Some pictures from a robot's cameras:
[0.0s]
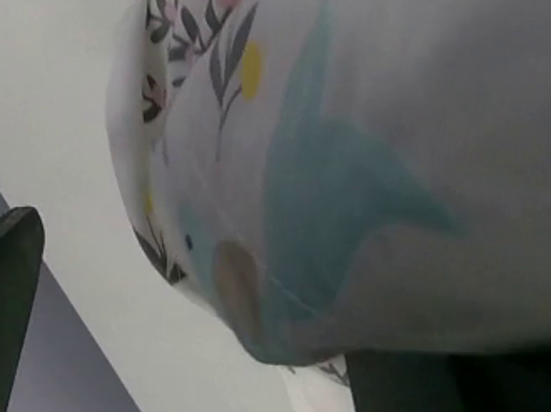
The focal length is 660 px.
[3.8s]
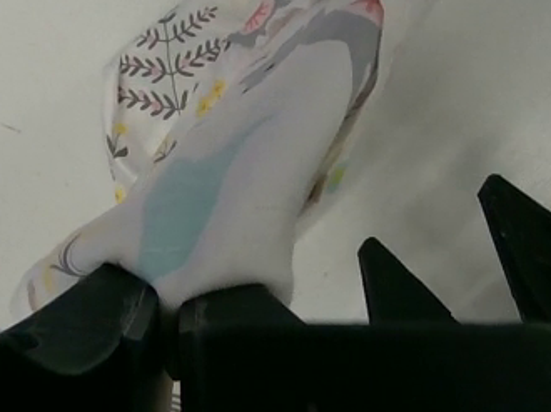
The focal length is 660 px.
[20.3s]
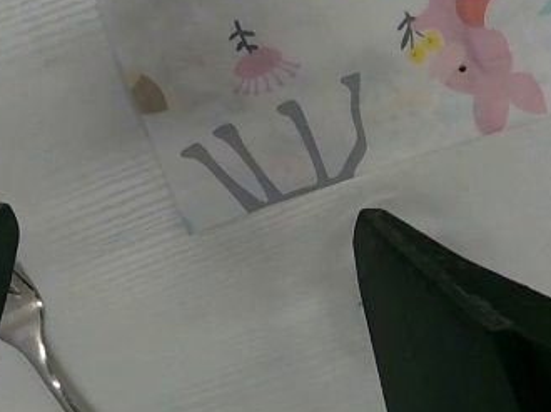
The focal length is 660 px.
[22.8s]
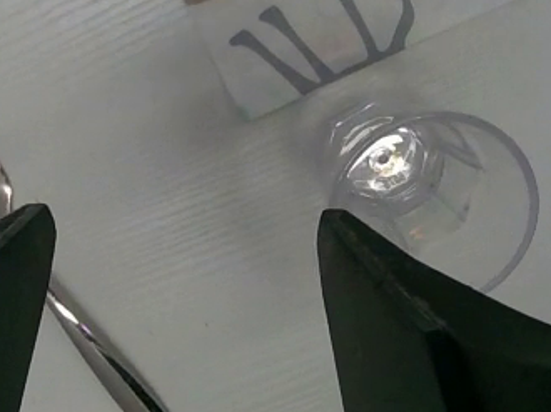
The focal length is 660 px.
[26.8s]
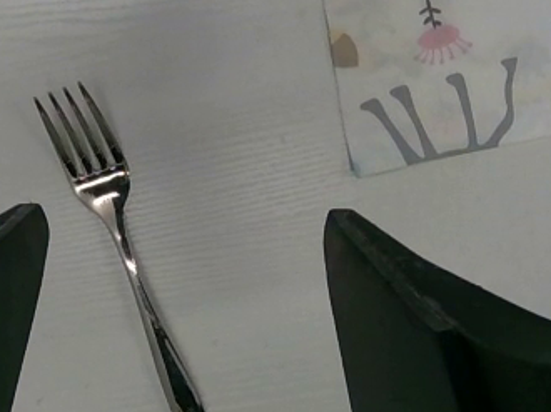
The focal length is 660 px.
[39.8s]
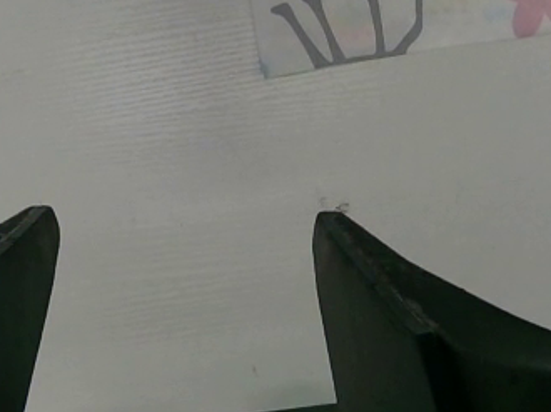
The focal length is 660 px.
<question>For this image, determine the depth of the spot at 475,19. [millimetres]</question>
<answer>~307 millimetres</answer>
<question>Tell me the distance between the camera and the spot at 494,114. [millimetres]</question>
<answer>~332 millimetres</answer>
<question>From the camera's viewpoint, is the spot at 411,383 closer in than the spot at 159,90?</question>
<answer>yes</answer>
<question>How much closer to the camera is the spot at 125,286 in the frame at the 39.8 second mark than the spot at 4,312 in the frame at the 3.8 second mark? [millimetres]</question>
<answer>171 millimetres</answer>
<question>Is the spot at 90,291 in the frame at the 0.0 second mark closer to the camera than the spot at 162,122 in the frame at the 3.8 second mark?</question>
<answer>yes</answer>
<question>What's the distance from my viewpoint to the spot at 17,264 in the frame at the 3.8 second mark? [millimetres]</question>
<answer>~517 millimetres</answer>
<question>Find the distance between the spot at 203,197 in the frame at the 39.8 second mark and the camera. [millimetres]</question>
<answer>~338 millimetres</answer>
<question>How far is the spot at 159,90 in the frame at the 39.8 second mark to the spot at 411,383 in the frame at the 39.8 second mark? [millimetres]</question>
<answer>~246 millimetres</answer>
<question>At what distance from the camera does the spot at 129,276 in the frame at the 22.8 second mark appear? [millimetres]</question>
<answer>~276 millimetres</answer>
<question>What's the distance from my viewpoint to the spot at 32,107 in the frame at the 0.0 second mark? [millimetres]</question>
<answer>~217 millimetres</answer>
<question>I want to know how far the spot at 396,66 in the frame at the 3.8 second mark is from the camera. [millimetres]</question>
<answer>~434 millimetres</answer>
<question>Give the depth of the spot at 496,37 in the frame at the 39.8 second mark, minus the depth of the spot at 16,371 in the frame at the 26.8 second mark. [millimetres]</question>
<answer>184 millimetres</answer>
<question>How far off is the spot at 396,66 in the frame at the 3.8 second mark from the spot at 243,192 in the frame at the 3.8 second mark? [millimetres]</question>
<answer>~343 millimetres</answer>
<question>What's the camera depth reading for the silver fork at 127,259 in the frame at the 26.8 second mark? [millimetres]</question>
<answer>~292 millimetres</answer>
